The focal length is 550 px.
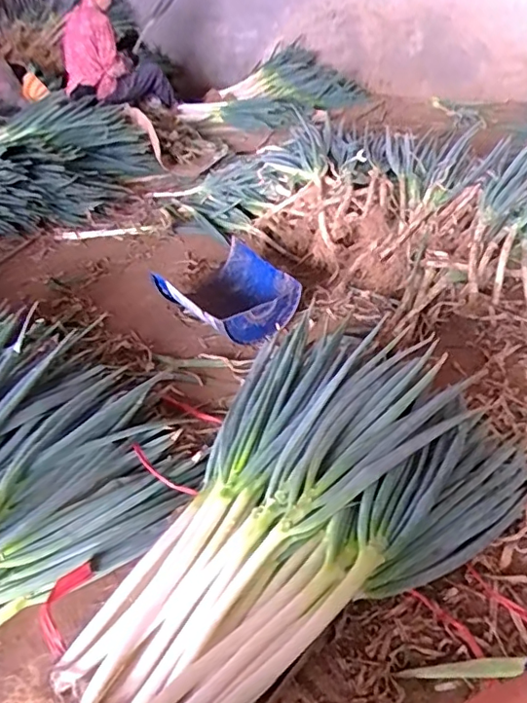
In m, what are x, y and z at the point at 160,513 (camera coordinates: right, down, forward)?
(-0.202, 0.318, 1.079)

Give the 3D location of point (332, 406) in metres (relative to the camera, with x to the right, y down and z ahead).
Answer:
(0.122, 0.097, 0.968)

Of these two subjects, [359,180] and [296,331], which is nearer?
[296,331]

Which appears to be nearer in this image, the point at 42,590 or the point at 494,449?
the point at 42,590

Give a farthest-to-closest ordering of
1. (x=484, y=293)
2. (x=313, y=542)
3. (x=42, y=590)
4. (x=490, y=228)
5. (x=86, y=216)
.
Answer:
1. (x=86, y=216)
2. (x=490, y=228)
3. (x=484, y=293)
4. (x=42, y=590)
5. (x=313, y=542)

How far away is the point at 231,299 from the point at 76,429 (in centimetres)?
77.2

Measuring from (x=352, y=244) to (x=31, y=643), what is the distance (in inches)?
58.43

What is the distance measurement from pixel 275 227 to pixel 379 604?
1.546 meters

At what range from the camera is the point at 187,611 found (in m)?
0.785

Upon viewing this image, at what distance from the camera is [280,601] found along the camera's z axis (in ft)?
2.487

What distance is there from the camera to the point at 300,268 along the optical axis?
1954mm

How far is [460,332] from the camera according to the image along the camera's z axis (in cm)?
153.4

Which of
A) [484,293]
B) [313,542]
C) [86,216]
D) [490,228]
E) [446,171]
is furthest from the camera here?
[86,216]

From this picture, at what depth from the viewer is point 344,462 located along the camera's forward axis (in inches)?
34.39

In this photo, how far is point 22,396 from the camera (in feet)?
3.979

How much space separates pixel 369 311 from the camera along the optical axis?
1710 millimetres

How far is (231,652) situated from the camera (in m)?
0.695

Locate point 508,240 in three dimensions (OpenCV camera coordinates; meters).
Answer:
(0.805, -0.364, 1.805)

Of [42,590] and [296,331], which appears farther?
[296,331]

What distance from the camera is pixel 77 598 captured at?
99.3 centimetres

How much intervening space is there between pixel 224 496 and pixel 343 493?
194mm

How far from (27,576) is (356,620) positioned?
58.4 cm

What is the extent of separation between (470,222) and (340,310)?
570 mm
